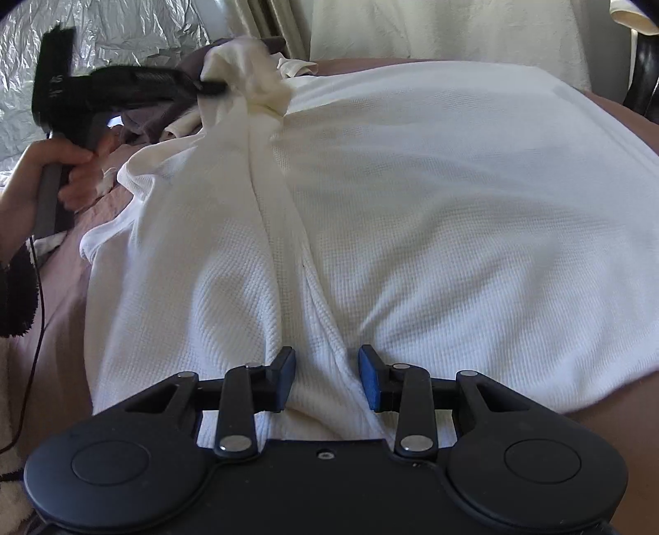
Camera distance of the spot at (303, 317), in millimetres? 141 millimetres.
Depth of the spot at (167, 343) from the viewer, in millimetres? 144 millimetres.
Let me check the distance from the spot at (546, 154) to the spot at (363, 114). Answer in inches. 6.8 inches.
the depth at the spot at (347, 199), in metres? 0.178 metres.
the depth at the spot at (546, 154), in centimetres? 19.2 centimetres.
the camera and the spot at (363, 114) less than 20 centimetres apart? No.
